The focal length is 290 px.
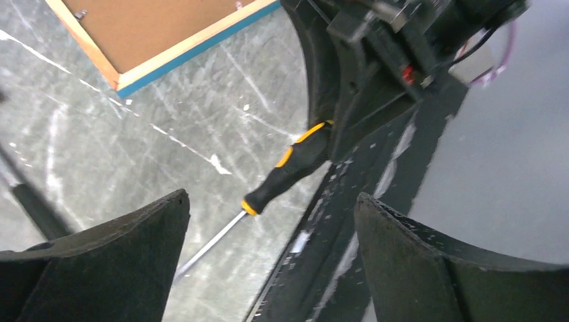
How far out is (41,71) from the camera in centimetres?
33.8

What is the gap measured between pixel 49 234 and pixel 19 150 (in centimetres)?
10.4

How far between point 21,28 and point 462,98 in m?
0.602

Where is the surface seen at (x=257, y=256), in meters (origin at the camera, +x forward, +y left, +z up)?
(0.345, 0.031, -0.112)

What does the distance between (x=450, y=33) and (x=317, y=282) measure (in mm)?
393

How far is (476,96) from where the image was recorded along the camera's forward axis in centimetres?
44.9

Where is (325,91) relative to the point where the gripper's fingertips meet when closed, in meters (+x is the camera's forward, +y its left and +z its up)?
(0.073, -0.038, 0.072)

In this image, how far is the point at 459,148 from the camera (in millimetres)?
424

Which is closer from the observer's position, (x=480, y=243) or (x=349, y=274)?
(x=349, y=274)

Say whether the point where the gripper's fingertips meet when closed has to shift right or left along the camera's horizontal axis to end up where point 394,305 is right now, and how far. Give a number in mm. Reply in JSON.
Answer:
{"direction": "right", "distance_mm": 43}

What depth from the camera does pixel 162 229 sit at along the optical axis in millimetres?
114

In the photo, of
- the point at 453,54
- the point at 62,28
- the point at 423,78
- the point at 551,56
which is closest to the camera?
the point at 423,78

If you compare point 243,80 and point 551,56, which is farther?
point 551,56

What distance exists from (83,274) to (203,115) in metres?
0.312

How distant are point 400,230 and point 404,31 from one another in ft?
0.375

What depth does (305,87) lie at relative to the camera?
40.0cm

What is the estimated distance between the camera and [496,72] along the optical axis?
0.464m

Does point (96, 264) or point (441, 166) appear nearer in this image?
point (96, 264)

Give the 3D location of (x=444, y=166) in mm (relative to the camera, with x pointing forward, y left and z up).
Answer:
(413, -231, -6)

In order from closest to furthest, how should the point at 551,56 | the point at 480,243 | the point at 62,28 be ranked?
the point at 62,28, the point at 480,243, the point at 551,56

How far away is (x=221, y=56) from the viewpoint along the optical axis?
38.6cm

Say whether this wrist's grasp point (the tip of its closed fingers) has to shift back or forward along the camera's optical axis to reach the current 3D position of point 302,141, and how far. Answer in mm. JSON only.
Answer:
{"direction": "forward", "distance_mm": 88}

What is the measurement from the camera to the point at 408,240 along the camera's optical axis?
86mm

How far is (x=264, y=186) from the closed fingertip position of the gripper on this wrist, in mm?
86

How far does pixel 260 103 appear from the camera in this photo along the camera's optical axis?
38.3 centimetres

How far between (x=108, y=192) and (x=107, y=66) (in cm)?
14.7

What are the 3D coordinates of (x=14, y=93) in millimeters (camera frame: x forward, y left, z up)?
(328, 308, 79)
